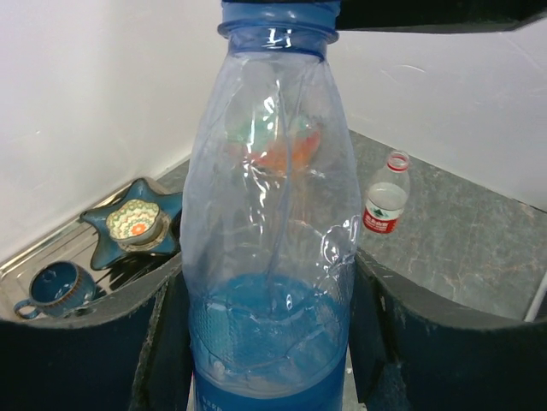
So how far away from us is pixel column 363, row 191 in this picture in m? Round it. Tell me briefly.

About 0.68 m from the camera.

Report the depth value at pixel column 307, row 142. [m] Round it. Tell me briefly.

0.08 m or so.

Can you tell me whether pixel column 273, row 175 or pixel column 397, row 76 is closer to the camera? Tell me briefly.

Going with pixel column 273, row 175.

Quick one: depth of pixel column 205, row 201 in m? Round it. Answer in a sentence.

It's roughly 0.08 m from the lens.

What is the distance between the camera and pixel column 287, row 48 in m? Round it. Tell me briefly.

Roughly 0.08 m from the viewpoint.

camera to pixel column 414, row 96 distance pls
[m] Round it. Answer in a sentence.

It's 0.71 m away.

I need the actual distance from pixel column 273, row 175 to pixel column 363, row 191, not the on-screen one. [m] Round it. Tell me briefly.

About 0.63 m, straight-line.

